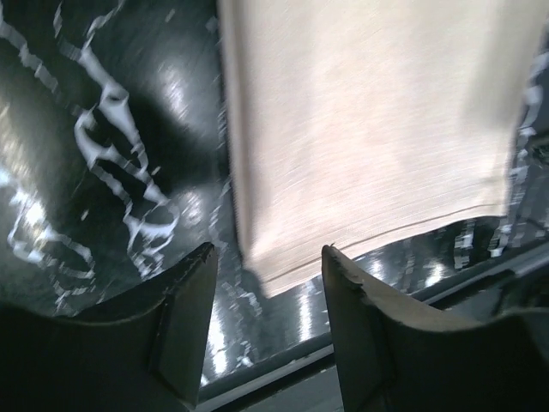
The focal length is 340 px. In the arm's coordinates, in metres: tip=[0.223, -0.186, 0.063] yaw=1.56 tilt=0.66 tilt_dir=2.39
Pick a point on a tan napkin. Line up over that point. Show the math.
Tan napkin: at (374, 109)
Spot straight below the gripper: (227, 208)
Offset right in the image ≈ 0.097 m
Offset up in the image ≈ 0.054 m
Image right, in the arm's axes = (cos(yaw), sin(yaw)) = (cos(1.56), sin(1.56)) = (0.011, 1.000)
Image up, in the arm's axes = (-sin(yaw), cos(yaw)) = (-1.000, 0.011)
Move = offset right · image right + offset up · image up = 0.097 · (0.011, 1.000) + 0.054 · (-1.000, 0.011) = (-0.053, 0.098) m
Target = tip + move = (0.223, -0.186) + (-0.053, 0.098) = (0.170, -0.088) m
Length of the move = √((-0.053)² + 0.098²) = 0.111 m
Lined up before moving (within 0.02 m)? 0.111 ≥ 0.02, so no
